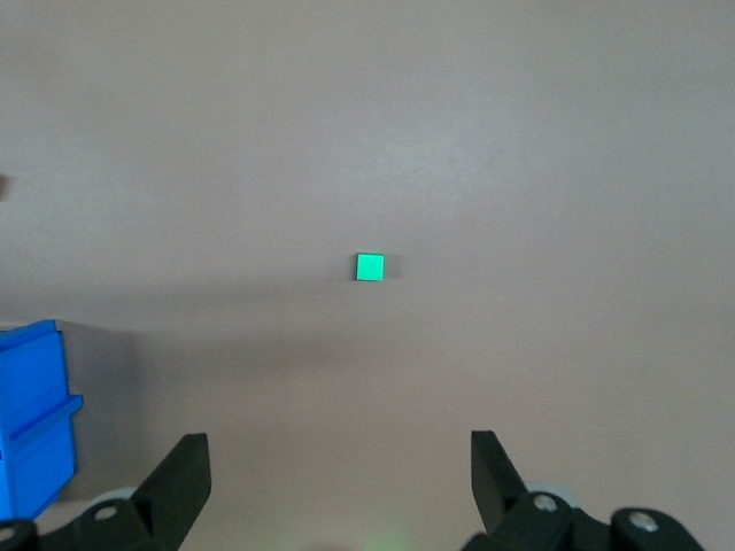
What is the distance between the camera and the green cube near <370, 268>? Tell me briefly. About 23.9 in from the camera.
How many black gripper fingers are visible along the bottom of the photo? Two.
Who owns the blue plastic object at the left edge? The photo can't tell us.
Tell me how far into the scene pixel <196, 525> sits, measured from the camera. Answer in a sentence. Pixel <196, 525> sits about 27.2 in away.
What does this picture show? A small green cube sits on a plain greyish surface, with part of a blue plastic object at the left and two black gripper fingers at the bottom.
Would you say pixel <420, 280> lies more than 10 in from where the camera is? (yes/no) yes
